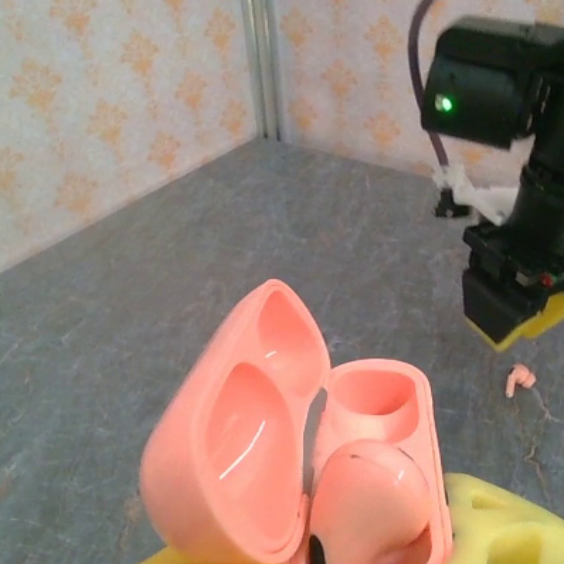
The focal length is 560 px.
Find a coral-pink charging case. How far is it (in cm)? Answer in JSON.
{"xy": [223, 498], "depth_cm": 5.8}
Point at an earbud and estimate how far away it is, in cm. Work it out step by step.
Pixel: (371, 498)
Endpoints: (311, 515), (430, 515)
Apparent span = 430 - 311 = 119 px
True span: about 1.5 cm
Distance from the camera = focal length * true span / apparent span = 560 * 1.5 / 119 = 7.1 cm
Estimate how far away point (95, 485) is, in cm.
38.7
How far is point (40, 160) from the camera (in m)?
0.610
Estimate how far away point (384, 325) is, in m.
0.522
